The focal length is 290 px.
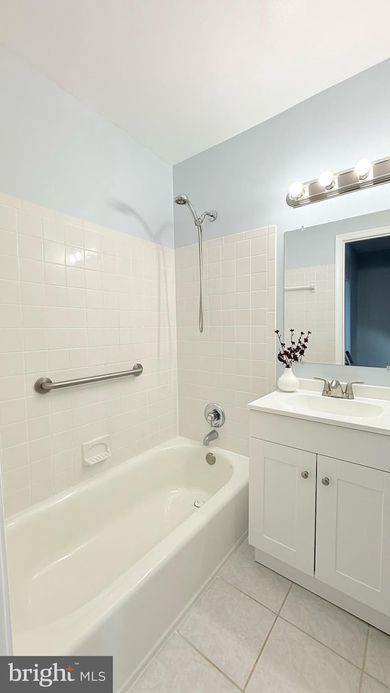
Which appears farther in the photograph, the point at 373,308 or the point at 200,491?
the point at 200,491

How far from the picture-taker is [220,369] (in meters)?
1.99

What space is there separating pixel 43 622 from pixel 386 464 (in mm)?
1443

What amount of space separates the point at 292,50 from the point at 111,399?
193 centimetres

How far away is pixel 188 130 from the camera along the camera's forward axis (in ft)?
5.77

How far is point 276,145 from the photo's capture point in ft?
5.46

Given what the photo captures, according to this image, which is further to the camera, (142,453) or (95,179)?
(142,453)

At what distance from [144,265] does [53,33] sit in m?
1.07

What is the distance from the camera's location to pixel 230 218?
1880 mm

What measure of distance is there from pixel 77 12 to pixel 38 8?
0.46 feet

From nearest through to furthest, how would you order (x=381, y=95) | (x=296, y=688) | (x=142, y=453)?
(x=296, y=688)
(x=381, y=95)
(x=142, y=453)

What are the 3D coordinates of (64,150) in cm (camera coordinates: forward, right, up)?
(147, -66, 99)

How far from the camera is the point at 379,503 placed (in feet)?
3.58

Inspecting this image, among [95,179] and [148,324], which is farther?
[148,324]

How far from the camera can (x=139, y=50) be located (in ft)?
4.16

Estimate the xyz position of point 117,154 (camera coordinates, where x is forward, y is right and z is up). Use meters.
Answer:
(1.73, -0.46, 1.14)

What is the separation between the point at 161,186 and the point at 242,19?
1.00m

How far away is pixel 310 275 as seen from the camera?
1603 millimetres

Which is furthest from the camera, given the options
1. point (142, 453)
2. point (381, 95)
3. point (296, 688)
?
point (142, 453)

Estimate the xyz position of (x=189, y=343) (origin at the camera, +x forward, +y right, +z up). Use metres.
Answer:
(2.14, -0.04, 0.02)

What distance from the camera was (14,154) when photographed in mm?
1290

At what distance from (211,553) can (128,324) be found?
132 centimetres

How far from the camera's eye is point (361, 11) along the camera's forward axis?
1.13 metres
